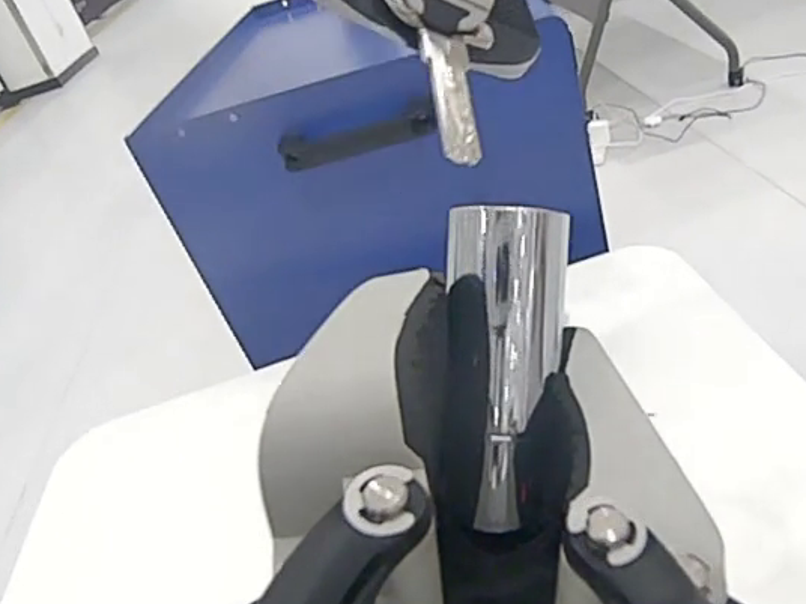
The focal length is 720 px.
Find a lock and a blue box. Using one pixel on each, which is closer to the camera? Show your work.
Lock: at (507, 350), depth ~ 12.2 cm
Blue box: at (366, 138), depth ~ 63.0 cm
Comparison: 12.2 < 63.0
Closer to the camera: lock
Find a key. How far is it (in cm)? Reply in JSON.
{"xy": [456, 107], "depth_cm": 15.0}
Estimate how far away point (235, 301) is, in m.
0.728
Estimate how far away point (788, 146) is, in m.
2.121
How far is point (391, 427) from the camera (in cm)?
10.1
